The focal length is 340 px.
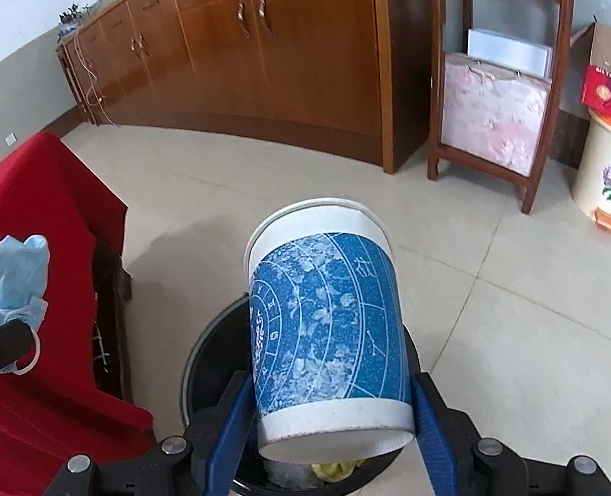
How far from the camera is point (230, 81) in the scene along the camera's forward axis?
1095 mm

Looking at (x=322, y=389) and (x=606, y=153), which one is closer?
(x=322, y=389)

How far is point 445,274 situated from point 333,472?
0.488 meters

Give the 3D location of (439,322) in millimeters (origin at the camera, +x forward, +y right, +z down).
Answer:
(598, 254, 137)

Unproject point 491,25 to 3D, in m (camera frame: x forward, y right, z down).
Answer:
(0.786, 0.554, -0.733)

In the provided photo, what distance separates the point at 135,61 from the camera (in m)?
1.322

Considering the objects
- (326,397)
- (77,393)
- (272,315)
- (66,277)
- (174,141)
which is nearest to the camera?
(326,397)

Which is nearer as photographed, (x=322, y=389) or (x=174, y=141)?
(x=322, y=389)

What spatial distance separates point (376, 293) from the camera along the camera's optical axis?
0.378 ft

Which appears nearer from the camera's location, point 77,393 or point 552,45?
point 77,393

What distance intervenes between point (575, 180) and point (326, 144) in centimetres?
79.8

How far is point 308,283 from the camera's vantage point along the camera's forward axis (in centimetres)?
11.3

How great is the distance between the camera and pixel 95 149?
172.5 centimetres

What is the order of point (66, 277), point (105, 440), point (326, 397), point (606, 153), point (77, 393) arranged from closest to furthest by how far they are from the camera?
point (326, 397), point (77, 393), point (105, 440), point (66, 277), point (606, 153)

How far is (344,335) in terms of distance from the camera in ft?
0.332

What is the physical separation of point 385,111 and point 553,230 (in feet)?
1.774

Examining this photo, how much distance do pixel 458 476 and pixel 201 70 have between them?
1379mm

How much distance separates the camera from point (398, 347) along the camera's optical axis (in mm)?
107

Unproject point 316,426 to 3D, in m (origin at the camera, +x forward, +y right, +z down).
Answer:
(0.085, 0.003, 0.049)

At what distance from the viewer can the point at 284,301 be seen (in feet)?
0.371

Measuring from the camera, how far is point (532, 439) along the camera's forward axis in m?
0.401

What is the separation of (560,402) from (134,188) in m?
1.449

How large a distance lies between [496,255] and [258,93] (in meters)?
0.880
